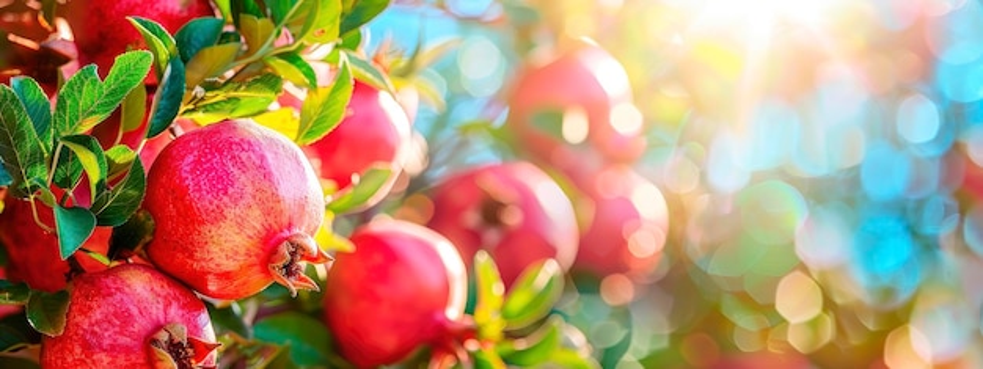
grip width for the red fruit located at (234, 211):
3 in
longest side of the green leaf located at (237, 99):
2 in
